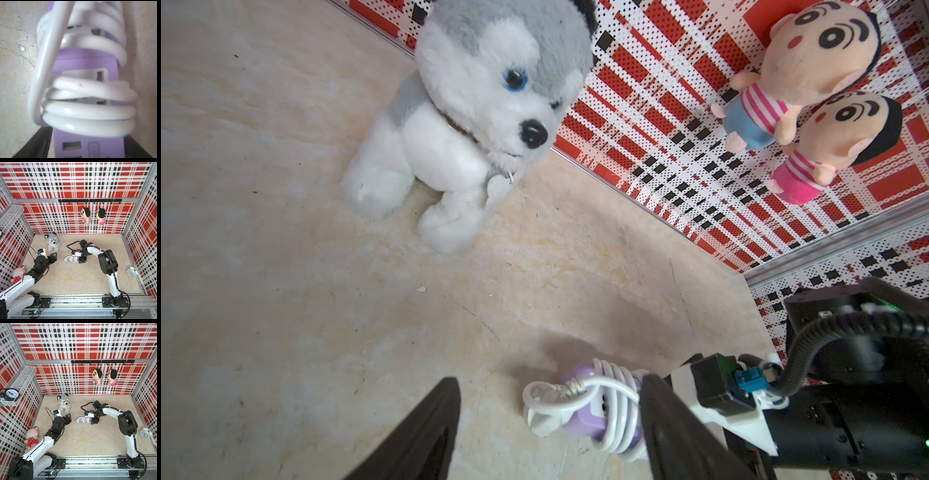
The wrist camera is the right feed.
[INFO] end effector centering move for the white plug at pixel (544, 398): Left: 4 mm, then down: 125 mm.
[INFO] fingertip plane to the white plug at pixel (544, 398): 81 mm.
